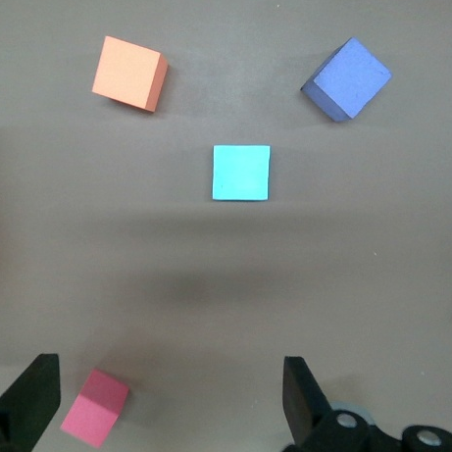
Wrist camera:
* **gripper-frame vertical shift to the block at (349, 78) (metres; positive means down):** -0.189
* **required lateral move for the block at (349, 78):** right
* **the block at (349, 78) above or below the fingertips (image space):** above
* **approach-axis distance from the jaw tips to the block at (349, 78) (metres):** 0.244
